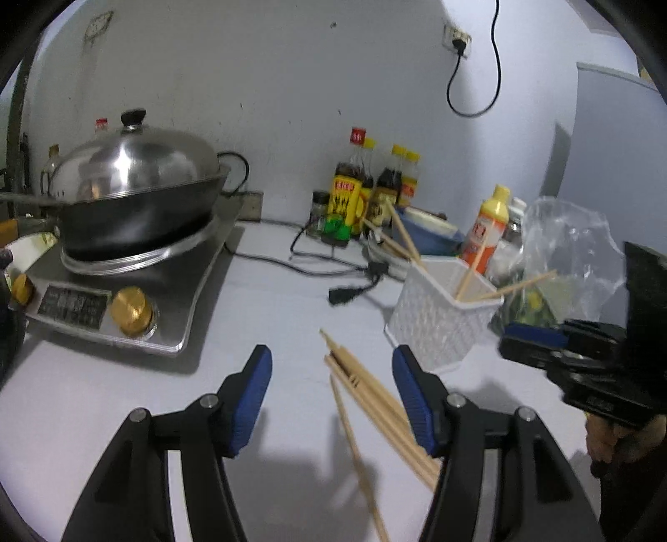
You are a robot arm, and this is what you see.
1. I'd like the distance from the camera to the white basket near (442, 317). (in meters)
Maybe 0.249 meters.
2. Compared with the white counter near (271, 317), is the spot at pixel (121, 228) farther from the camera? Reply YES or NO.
NO.
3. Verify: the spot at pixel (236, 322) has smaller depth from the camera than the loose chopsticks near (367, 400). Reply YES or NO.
NO.
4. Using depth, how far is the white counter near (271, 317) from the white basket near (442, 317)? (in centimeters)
My estimate is 21.7 centimeters.
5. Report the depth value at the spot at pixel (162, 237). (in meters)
Close to 0.258 meters.
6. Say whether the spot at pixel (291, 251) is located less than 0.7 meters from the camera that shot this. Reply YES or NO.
YES.
